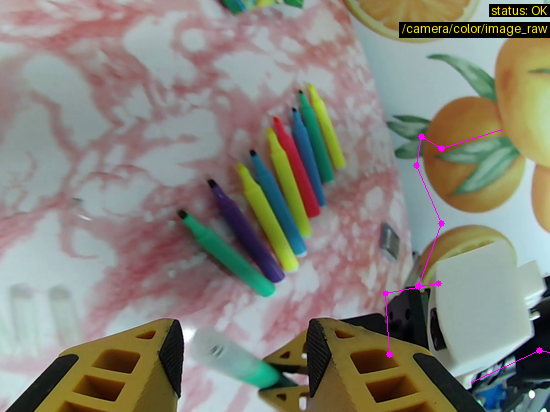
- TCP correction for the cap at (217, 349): 0.4 cm left / 2.3 cm down
